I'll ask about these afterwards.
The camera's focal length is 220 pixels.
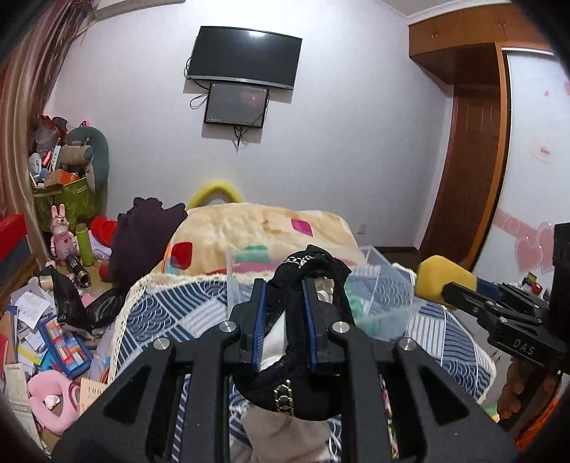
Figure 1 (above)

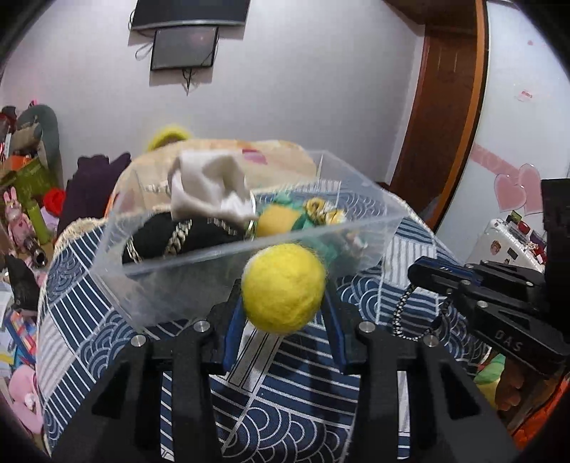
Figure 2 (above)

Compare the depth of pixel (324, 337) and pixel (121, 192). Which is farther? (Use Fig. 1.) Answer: pixel (121, 192)
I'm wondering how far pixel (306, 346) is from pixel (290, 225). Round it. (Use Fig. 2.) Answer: 0.1 m
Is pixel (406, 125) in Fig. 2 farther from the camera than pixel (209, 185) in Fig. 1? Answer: yes
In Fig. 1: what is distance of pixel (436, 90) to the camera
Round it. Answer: 1.5 m
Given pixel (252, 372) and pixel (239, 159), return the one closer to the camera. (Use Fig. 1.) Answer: pixel (252, 372)
